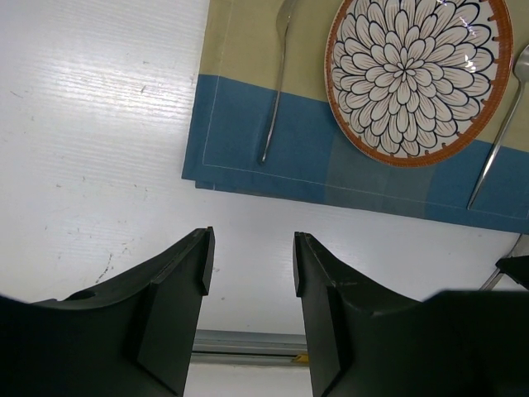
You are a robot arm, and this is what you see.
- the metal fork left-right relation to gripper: right
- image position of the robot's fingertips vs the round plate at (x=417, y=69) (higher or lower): lower
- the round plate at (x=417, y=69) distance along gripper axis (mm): 256
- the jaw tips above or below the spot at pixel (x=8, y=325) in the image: above
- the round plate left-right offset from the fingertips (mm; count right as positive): 172
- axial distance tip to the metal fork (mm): 268
